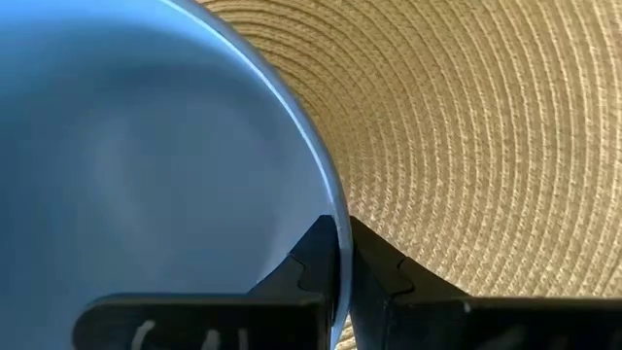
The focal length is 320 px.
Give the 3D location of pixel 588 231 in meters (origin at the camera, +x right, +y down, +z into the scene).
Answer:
(0.103, 0.020, 0.116)

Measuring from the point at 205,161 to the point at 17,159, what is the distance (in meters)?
0.07

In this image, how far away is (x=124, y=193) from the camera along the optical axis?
0.433 ft

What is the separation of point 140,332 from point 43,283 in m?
0.12

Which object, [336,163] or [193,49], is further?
[336,163]

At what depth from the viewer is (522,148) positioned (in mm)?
116

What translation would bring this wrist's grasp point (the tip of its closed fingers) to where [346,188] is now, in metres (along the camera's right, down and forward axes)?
(0.004, -0.015, 0.023)

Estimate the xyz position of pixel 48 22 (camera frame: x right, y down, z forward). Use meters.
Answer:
(-0.084, -0.049, 0.099)

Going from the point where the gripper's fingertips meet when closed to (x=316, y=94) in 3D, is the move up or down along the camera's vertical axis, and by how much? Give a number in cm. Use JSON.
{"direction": "up", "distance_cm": 5.3}

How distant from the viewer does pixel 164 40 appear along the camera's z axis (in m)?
0.11

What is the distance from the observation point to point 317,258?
0.07 m

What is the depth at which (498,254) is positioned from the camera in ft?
0.39

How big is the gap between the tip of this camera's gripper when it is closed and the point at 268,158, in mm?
41

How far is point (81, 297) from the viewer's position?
12.6cm

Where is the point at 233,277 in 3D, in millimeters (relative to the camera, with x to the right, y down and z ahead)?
(-33, 42, 131)

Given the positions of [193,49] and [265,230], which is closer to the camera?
[193,49]

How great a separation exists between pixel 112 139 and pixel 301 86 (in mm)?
80

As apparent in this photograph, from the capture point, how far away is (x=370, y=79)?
122 mm

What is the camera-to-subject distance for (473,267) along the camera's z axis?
123mm

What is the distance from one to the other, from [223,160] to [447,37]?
3.85 inches

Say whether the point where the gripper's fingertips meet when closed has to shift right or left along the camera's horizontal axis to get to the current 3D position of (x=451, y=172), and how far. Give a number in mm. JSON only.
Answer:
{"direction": "right", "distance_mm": 44}

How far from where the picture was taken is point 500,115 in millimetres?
115

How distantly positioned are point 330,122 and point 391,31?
0.04 metres

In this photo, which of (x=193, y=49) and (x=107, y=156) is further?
(x=107, y=156)

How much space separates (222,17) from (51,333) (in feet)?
0.47
